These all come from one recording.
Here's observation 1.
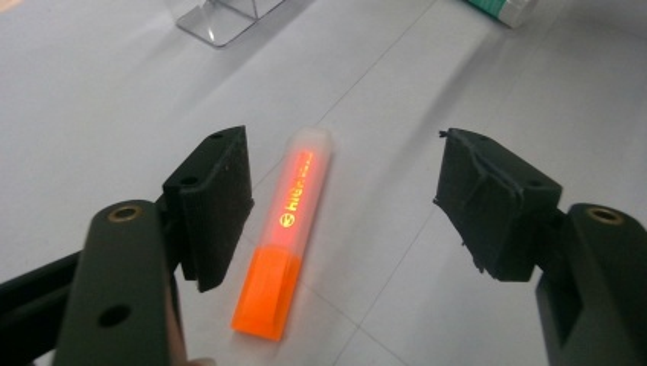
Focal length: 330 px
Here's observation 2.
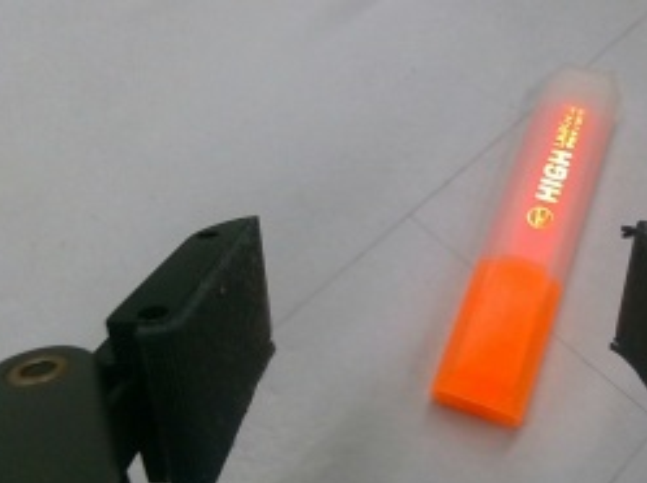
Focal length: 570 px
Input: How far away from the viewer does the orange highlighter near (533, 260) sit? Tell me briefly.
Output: I'd say 151 mm.
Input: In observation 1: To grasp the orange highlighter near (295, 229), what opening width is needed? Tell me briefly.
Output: I'd put it at 23 mm.
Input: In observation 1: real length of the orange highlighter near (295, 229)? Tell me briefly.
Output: Maybe 117 mm.
